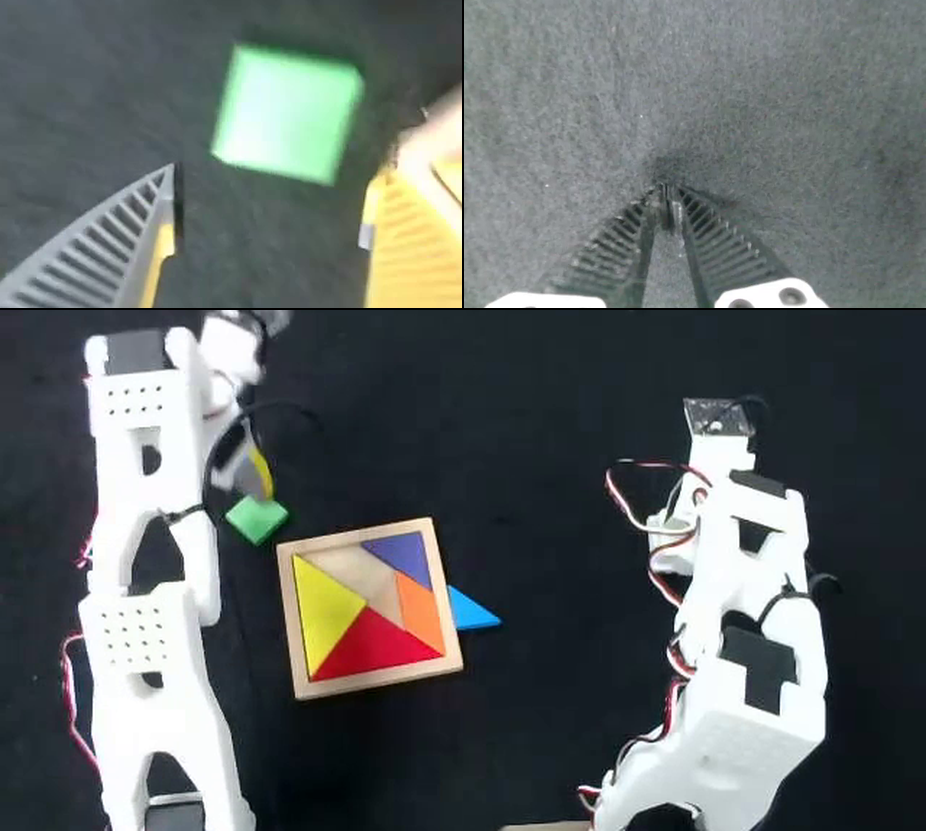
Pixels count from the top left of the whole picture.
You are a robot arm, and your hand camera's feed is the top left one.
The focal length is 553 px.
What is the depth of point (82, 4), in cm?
16.1
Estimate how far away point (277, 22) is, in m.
0.156
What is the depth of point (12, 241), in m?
0.186
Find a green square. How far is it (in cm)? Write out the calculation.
Location: (285, 112)
Endpoints: (273, 173), (304, 43)
Span in pixels = √((304 − 273)² + (173 − 43)²) = 134 px
Real span ≈ 4.1 cm
Depth = focal length × real span / span in pixels = 553 × 4.1 / 134 = 16.9 cm
